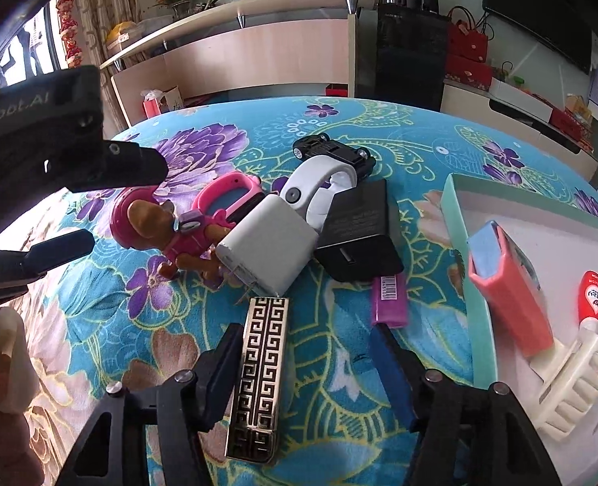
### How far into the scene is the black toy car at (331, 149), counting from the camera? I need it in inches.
7.4 in

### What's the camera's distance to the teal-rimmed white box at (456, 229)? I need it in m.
0.132 m

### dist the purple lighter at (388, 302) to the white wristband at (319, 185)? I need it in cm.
7.2 cm

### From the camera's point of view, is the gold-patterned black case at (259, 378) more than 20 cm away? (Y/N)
N

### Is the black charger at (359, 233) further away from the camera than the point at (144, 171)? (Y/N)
Y

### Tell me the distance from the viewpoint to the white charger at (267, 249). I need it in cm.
12.0 cm

